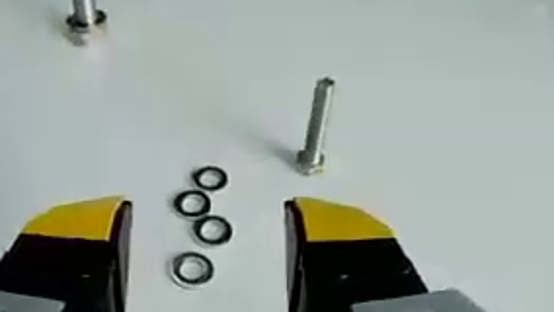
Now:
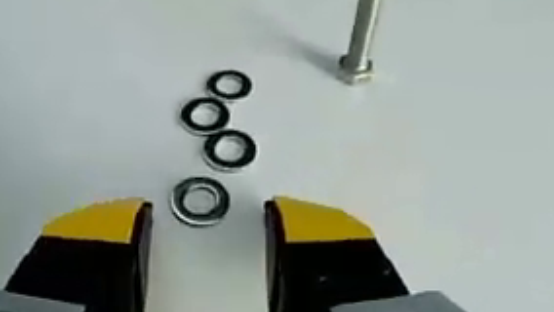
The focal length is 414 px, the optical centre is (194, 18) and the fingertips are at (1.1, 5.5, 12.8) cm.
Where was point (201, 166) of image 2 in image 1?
[191, 243]
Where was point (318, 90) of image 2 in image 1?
[282, 181]
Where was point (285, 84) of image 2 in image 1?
[255, 178]
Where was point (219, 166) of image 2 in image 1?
[204, 243]
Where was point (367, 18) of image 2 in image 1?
[318, 124]
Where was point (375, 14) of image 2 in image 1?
[325, 121]
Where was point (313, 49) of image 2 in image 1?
[277, 144]
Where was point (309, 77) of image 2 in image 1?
[274, 170]
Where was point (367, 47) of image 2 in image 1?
[320, 145]
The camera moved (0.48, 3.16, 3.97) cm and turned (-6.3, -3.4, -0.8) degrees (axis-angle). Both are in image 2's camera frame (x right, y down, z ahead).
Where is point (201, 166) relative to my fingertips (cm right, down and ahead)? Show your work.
Match in image 1: (191, 243)
Lens distortion: too large to triangulate
Depth by eye: about 13.4 cm
Right of the camera: about 0.3 cm
Down from the camera: about 5.0 cm
From the fingertips = (right, down, depth) - fingertips = (0.3, 5.0, 13.4) - (1.1, 5.5, 12.8) = (-0.8, -0.5, 0.6) cm
Would the fingertips close on that exact spot? maybe
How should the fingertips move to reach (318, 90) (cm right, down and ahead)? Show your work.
Match in image 1: (282, 181)
Lens distortion: too large to triangulate
Depth by eye: about 16.2 cm
Right of the camera: about 5.1 cm
Down from the camera: about 2.9 cm
From the fingertips = (right, down, depth) - fingertips = (5.1, 2.9, 16.2) - (1.1, 5.5, 12.8) = (4.0, -2.6, 3.4) cm
Would the fingertips close on that exact spot? no
